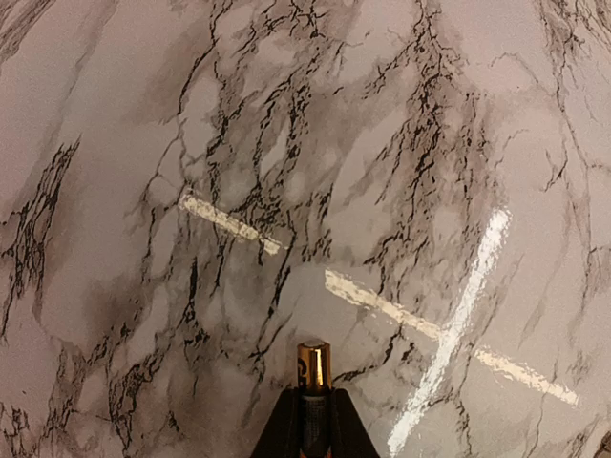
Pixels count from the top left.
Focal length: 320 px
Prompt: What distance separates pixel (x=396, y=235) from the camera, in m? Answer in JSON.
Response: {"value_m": 0.104}

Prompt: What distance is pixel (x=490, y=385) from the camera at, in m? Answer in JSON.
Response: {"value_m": 0.099}

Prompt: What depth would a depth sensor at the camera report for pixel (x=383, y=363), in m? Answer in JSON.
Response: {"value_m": 0.099}

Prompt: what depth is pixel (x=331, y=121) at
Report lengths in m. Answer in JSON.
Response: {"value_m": 0.108}

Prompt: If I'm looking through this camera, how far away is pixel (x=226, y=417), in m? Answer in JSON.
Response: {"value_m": 0.094}

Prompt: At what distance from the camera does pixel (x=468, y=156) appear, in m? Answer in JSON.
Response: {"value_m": 0.109}

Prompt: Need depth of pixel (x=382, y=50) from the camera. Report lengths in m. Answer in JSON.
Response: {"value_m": 0.114}

